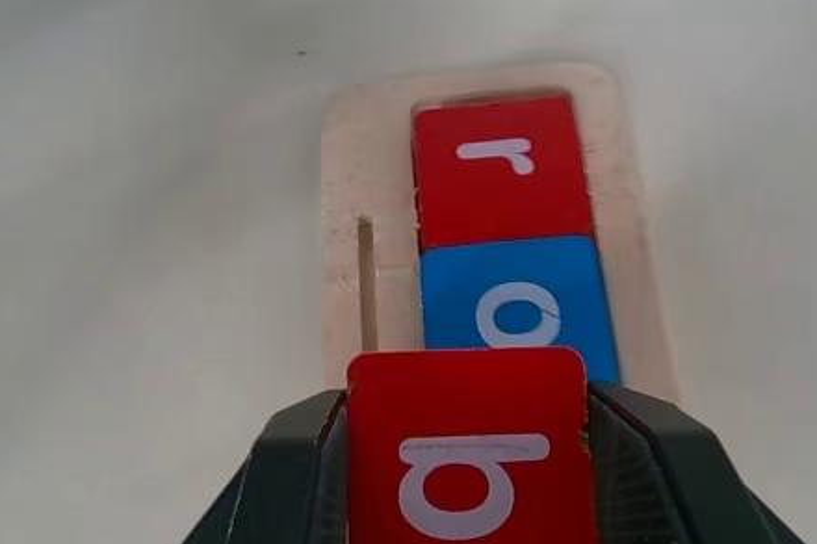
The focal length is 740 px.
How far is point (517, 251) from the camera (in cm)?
13.4
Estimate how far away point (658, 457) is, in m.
0.073
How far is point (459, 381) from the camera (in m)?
0.098
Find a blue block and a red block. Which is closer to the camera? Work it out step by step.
Blue block: at (528, 294), depth ≈ 13.0 cm
Red block: at (470, 466), depth ≈ 9.4 cm
Comparison: 9.4 < 13.0
Answer: red block
